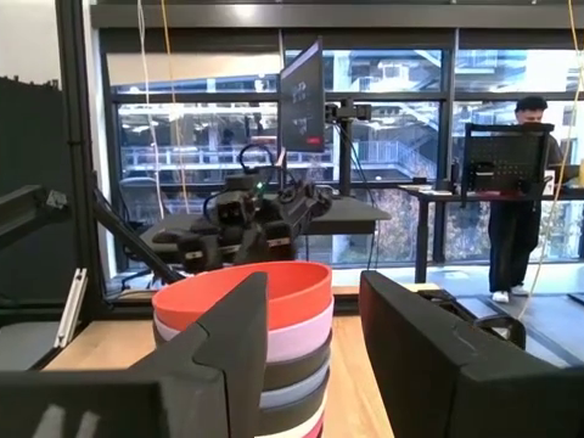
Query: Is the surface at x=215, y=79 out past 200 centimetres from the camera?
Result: yes
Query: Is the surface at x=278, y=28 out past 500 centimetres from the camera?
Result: no
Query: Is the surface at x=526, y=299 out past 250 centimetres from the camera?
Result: yes
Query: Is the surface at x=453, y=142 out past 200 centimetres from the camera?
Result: yes
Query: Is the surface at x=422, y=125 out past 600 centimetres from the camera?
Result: no
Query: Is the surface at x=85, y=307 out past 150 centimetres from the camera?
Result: no
